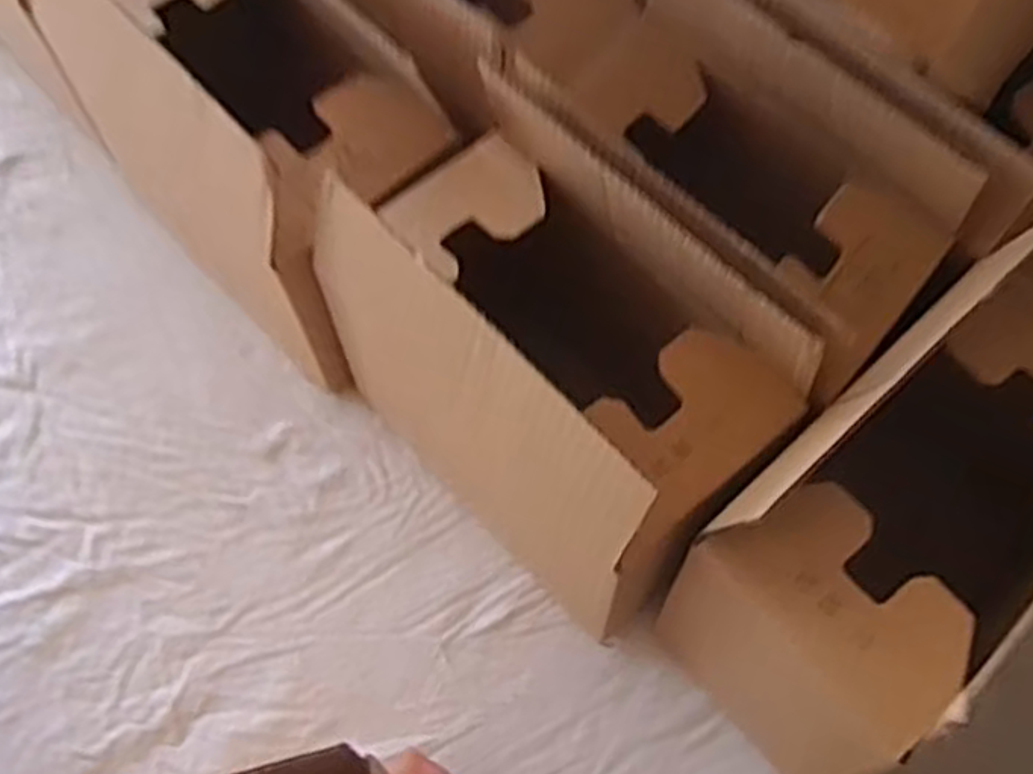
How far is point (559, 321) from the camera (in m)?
0.491
